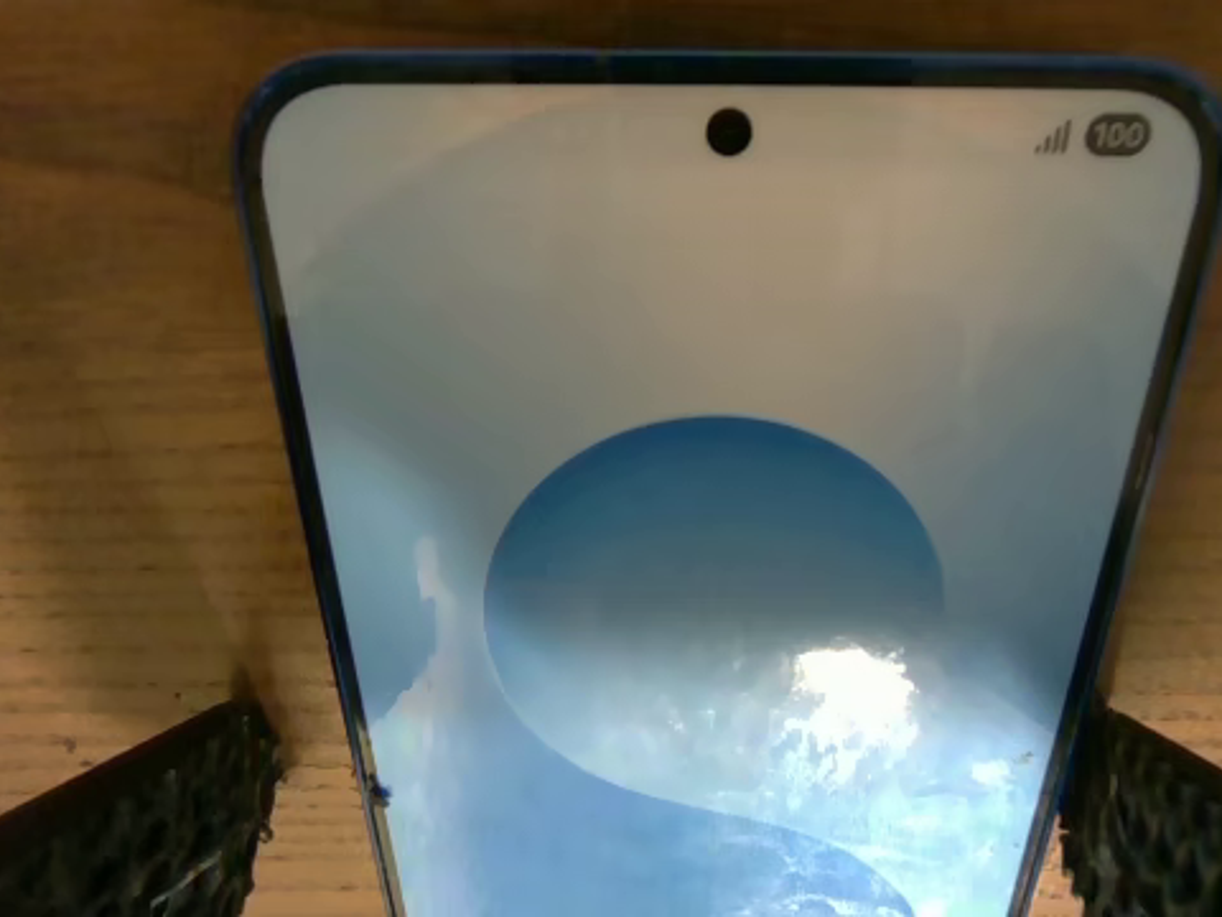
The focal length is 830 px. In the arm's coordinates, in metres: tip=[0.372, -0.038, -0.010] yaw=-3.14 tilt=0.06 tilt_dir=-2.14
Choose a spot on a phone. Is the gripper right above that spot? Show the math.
Phone: at (726, 314)
Where the gripper would land: (665, 752)
Error right in the picture ≈ 0.005 m
Error up in the picture ≈ 0.052 m
Picture right, in the arm's axes = (cos(yaw), sin(yaw)) = (cos(-3.14), sin(-3.14)) = (-1.000, -0.002)
Picture up, in the arm's axes = (-sin(yaw), cos(yaw)) = (0.002, -1.000)
Move = error right × picture right + error up × picture up = 0.005 × (-1.000, -0.002) + 0.052 × (0.002, -1.000) = (-0.005, -0.052) m
Goal = tip + move = (0.372, -0.038) + (-0.005, -0.052) = (0.367, -0.090) m
Distance to move = √((-0.005)² + (-0.052)²) = 0.052 m
Lined up (within 0.02 m)? 0.052 ≥ 0.02, so no
